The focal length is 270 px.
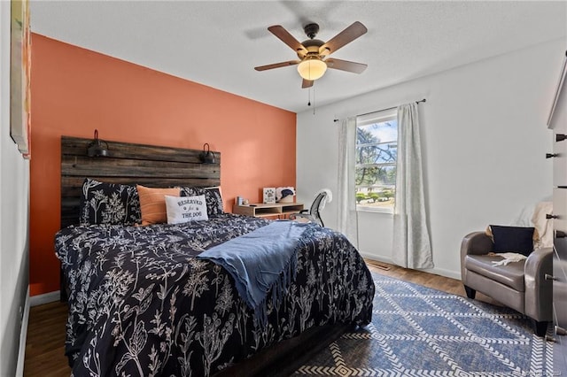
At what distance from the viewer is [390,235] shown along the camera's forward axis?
3.78 metres

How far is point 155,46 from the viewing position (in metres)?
2.63

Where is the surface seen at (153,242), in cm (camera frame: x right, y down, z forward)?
(-83, 34, 172)

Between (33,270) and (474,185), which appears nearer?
(33,270)

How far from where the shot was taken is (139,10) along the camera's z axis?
6.89 feet

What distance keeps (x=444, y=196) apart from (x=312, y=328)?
2452 mm

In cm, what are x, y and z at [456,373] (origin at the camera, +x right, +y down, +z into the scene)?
(102, 109, 157)

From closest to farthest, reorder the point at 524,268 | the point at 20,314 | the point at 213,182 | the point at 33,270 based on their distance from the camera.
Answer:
the point at 20,314 → the point at 524,268 → the point at 33,270 → the point at 213,182

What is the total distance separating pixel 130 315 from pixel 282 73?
9.63ft

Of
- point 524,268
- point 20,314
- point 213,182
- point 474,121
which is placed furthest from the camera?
point 213,182

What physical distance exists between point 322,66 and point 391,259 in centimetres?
278

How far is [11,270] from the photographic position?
3.83 ft

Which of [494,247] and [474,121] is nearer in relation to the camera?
[494,247]

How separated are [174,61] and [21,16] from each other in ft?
6.93

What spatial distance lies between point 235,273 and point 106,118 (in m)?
2.54

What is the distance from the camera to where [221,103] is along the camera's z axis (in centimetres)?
384

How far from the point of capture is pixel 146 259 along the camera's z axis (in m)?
1.32

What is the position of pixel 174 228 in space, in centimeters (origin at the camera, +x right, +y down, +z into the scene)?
(-91, 34, 224)

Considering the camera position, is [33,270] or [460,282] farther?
[460,282]

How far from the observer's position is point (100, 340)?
1.02 m

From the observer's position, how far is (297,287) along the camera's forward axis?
1.65m

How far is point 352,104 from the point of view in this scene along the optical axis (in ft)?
13.7

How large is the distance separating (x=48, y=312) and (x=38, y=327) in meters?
0.28
